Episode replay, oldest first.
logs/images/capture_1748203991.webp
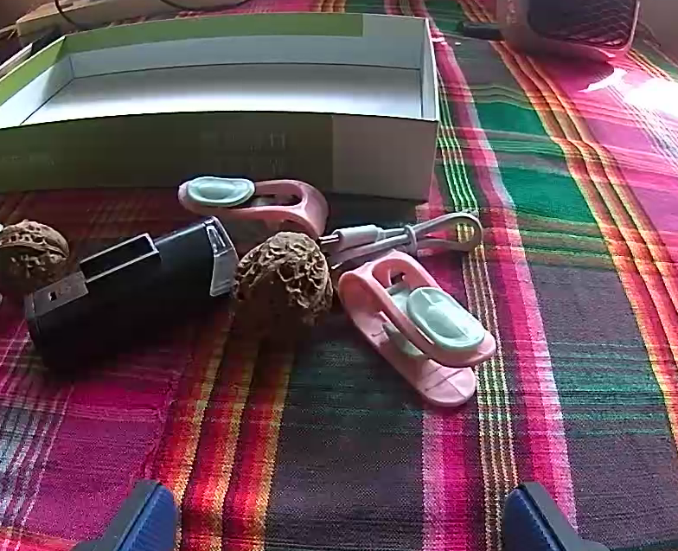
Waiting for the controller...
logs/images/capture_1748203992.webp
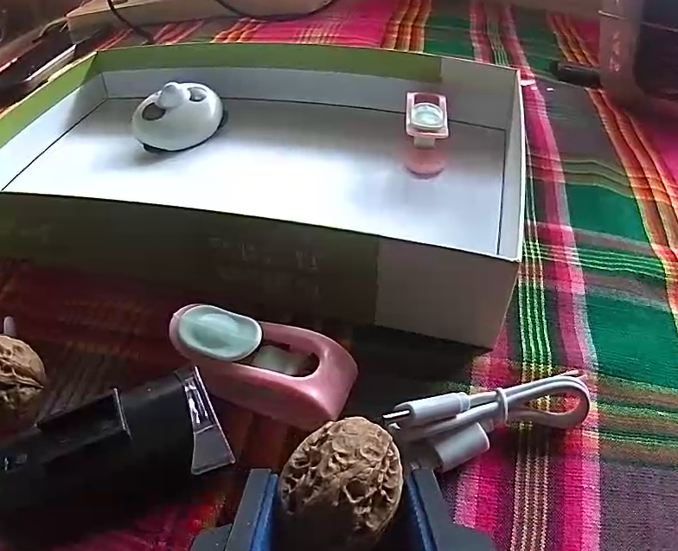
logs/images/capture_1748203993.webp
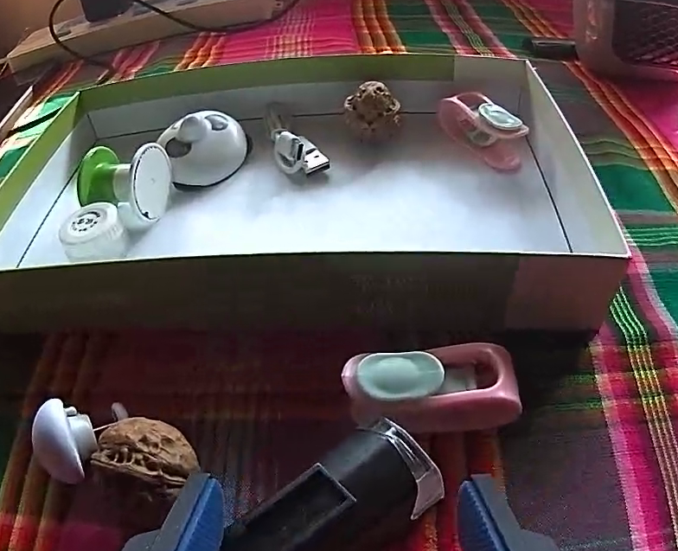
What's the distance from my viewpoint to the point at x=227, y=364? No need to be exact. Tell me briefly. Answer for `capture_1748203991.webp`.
That's 15 centimeters.
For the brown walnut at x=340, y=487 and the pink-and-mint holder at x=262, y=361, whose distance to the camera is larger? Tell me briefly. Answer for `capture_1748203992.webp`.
The pink-and-mint holder, by depth.
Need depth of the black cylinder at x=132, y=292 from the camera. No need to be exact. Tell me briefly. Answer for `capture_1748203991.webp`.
The camera is 14 centimeters from the black cylinder at x=132, y=292.
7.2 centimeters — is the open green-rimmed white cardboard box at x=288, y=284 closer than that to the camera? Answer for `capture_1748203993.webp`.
No
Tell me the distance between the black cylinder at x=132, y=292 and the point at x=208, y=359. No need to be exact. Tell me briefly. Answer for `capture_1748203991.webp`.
Best guess: 3 centimeters.
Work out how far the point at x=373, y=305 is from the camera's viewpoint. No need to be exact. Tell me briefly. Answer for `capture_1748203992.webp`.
Around 16 centimeters.
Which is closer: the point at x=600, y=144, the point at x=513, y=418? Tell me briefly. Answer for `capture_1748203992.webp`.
The point at x=513, y=418 is closer to the camera.
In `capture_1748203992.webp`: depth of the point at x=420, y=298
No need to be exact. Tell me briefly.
The point at x=420, y=298 sits about 15 centimeters away.
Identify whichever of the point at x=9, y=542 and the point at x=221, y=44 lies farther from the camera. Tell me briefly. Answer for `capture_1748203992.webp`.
My answer is the point at x=221, y=44.
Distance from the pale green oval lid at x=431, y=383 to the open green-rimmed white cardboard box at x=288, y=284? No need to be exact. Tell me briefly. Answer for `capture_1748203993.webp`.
It's about 5 centimeters.
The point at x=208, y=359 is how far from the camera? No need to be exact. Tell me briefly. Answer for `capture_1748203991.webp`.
Roughly 15 centimeters.
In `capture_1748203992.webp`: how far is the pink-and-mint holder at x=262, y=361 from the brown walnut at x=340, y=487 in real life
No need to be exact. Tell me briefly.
Roughly 4 centimeters.
